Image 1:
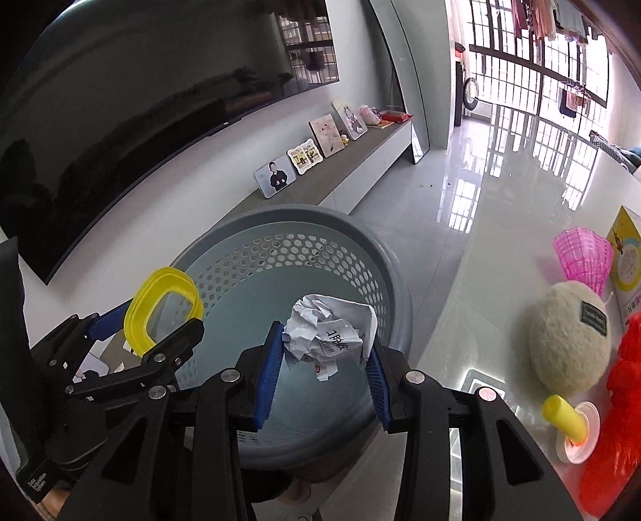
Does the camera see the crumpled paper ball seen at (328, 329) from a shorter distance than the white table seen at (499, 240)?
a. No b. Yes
b
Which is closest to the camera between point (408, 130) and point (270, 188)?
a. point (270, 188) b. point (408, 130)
a
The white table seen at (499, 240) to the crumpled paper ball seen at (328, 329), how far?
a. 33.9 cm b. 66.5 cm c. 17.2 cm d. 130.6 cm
c
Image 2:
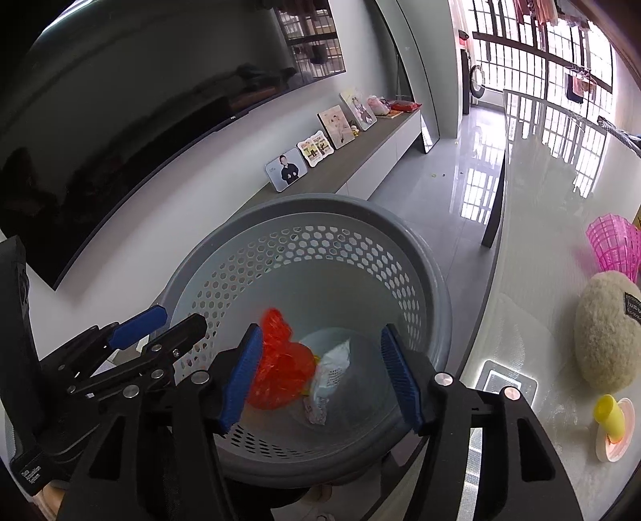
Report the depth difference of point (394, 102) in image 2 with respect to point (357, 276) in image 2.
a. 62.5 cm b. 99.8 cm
b
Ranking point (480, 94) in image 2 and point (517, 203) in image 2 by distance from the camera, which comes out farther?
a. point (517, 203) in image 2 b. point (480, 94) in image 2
b
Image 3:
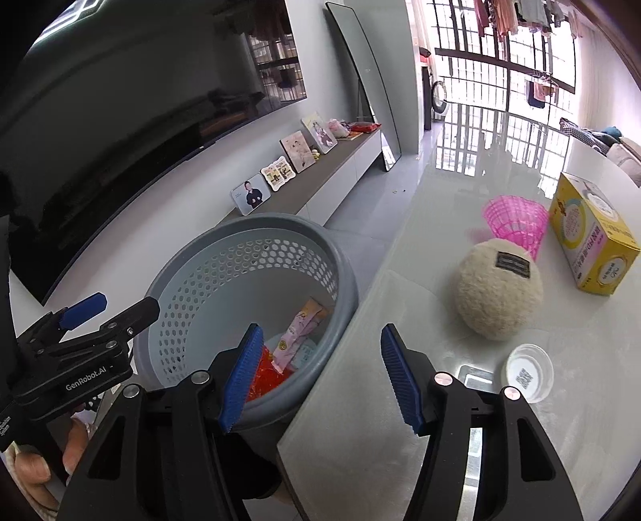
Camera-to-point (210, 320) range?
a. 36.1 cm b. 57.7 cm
a
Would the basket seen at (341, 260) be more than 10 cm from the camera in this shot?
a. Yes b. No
a
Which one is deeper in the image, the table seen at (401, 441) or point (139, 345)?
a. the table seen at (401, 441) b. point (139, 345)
b
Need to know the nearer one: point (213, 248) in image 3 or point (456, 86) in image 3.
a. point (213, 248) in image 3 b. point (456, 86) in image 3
a
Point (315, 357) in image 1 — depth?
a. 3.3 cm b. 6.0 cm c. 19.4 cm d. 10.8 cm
d
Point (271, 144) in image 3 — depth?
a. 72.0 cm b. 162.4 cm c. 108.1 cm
c
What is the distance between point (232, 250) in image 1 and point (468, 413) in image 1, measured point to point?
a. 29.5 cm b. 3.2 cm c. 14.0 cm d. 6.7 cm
a
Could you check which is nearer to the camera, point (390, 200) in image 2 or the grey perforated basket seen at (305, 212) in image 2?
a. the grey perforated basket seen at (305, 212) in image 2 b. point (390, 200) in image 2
a
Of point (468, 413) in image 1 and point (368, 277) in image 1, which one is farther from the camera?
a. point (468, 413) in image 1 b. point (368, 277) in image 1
b
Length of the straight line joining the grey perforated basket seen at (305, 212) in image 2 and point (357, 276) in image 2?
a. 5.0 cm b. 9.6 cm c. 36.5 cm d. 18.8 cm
b
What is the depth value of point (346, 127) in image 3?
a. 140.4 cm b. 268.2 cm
a
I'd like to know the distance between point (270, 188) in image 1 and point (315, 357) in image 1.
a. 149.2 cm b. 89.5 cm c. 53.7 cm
b
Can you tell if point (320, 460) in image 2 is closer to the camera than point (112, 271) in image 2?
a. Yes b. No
a
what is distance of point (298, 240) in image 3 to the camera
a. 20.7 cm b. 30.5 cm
b
